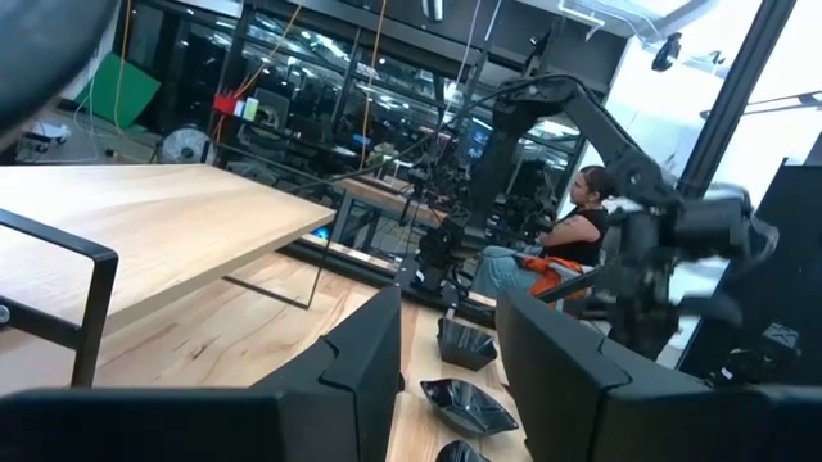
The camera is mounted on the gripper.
Looking down the gripper's axis, the fingertips are behind the black plate located at column 472, row 412 by 258 millimeters.
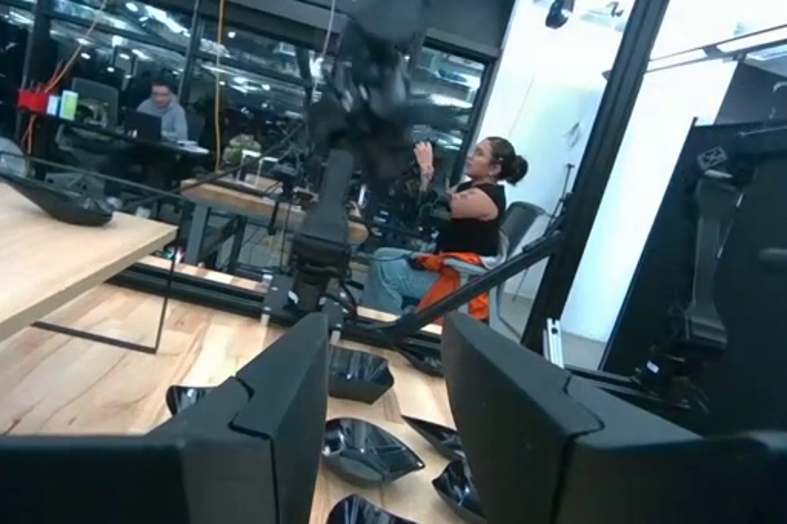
Looking down the gripper's axis, the fingertips are behind the black plate located at column 368, row 457 by 254 millimeters.
